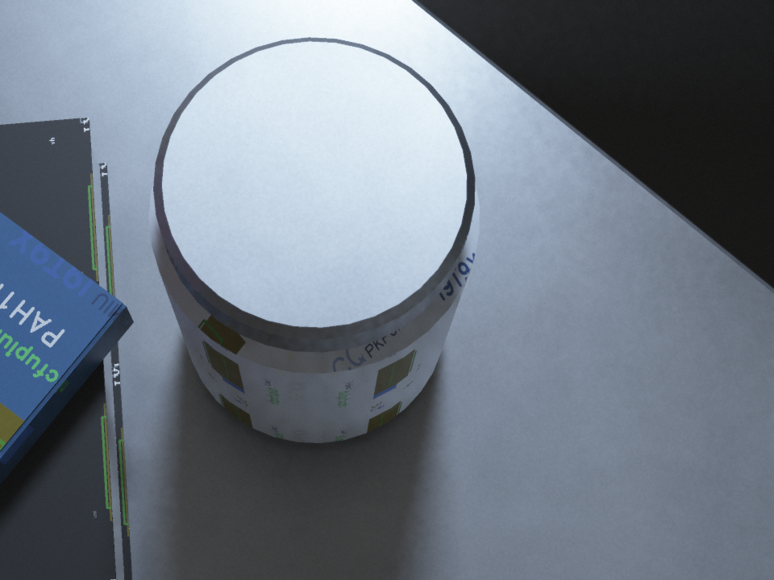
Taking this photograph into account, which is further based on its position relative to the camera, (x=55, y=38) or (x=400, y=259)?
(x=55, y=38)

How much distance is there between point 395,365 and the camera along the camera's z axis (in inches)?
12.48

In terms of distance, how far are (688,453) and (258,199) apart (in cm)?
16.3

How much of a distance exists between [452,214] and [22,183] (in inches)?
5.27

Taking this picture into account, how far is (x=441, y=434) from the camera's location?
39.2 cm

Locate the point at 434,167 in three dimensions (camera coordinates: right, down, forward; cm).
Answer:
(1.0, -2.5, 29.5)

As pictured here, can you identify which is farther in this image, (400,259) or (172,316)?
(172,316)

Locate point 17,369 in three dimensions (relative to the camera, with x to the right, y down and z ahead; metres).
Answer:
(-0.088, 0.019, 0.340)

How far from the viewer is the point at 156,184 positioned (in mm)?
293

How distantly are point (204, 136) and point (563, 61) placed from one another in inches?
28.24

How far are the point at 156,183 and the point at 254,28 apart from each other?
0.465ft

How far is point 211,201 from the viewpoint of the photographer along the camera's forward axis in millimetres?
291

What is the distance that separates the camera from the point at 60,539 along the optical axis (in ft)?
1.134

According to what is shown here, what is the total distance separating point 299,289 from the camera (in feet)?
0.940

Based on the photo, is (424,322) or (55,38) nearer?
(424,322)

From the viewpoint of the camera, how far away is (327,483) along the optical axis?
0.387 m

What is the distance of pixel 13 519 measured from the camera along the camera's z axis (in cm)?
34.6
